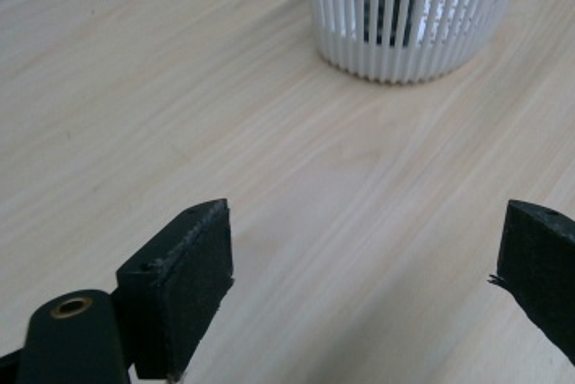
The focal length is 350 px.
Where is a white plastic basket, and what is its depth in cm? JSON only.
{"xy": [442, 28], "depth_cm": 20.1}
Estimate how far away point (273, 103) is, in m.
0.234
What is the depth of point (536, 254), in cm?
8.3
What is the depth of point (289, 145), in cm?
21.5
